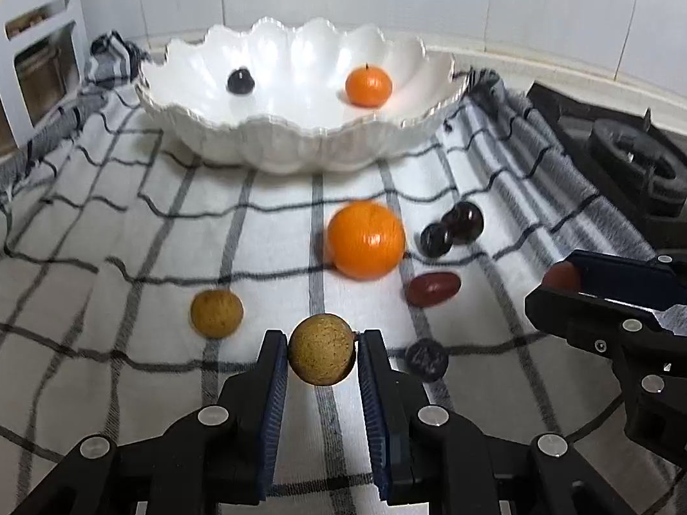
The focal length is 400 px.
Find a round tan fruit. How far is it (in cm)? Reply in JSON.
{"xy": [322, 348], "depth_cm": 11.2}
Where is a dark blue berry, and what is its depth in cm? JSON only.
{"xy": [427, 359], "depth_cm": 17.6}
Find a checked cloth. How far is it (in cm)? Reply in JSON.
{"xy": [70, 319], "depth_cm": 19.5}
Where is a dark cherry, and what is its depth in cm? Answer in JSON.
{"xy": [239, 80], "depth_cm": 38.1}
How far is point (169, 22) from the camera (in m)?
0.42
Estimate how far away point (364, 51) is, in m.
0.41
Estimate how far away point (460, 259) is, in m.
0.24
